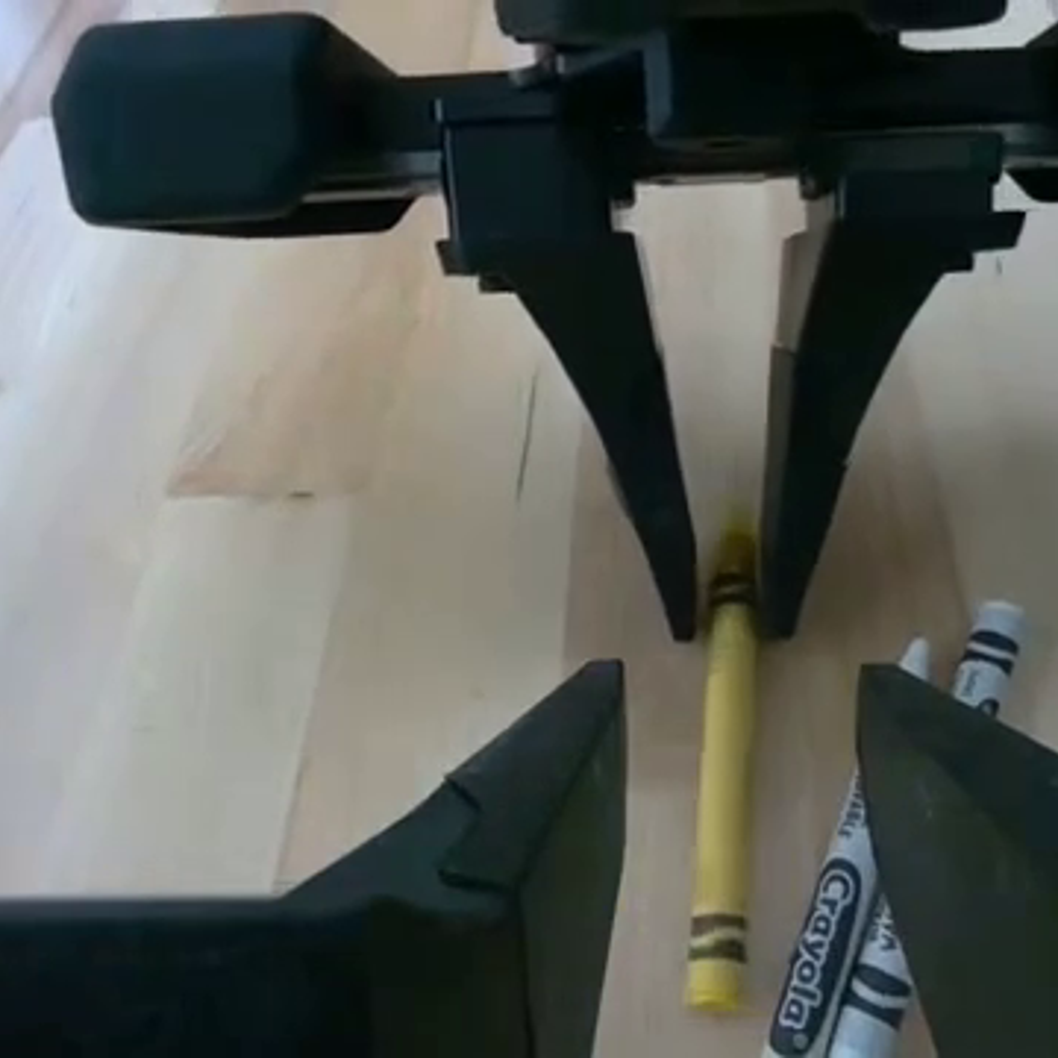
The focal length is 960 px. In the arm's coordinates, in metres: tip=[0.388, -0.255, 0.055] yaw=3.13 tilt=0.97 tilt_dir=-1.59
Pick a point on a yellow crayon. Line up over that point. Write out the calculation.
Yellow crayon: at (718, 924)
Where the gripper would land: (725, 840)
Offset right in the image ~ -0.002 m
Offset up in the image ~ -0.013 m
Image right, in the arm's axes = (cos(yaw), sin(yaw)) = (cos(3.13), sin(3.13)) = (-1.000, 0.012)
Image up, in the arm's axes = (-sin(yaw), cos(yaw)) = (-0.012, -1.000)
Move = offset right * image right + offset up * image up = -0.002 * (-1.000, 0.012) + (-0.013) * (-0.012, -1.000) = (0.002, 0.013) m
Goal = tip + move = (0.388, -0.255) + (0.002, 0.013) = (0.390, -0.242) m
Length of the move = sqrt(0.002**2 + 0.013**2) = 0.013 m
Already lined up (within 0.02 m)? 0.013 < 0.02, so yes
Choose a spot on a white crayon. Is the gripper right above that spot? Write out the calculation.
White crayon: at (847, 871)
Where the gripper would land: (725, 840)
Offset right in the image ~ 0.018 m
Offset up in the image ~ -0.006 m
Image right, in the arm's axes = (cos(yaw), sin(yaw)) = (cos(3.13), sin(3.13)) = (-1.000, 0.012)
Image up, in the arm's axes = (-sin(yaw), cos(yaw)) = (-0.012, -1.000)
Move = offset right * image right + offset up * image up = 0.018 * (-1.000, 0.012) + (-0.006) * (-0.012, -1.000) = (-0.018, 0.006) m
Goal = tip + move = (0.388, -0.255) + (-0.018, 0.006) = (0.370, -0.249) m
Length of the move = sqrt((-0.018)**2 + 0.006**2) = 0.019 m
Lined up (within 0.02 m)? 0.019 < 0.02, so yes
